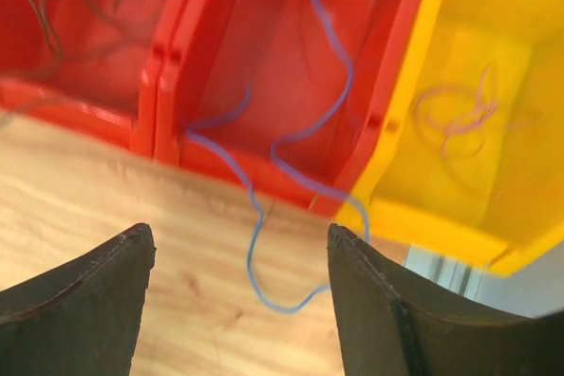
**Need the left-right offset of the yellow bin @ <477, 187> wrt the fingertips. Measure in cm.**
right: 16.9

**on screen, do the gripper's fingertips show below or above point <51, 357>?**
above

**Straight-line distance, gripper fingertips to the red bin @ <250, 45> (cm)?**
19.3

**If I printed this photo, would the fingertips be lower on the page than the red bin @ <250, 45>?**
yes

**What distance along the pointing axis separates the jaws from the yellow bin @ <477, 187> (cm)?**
10.7

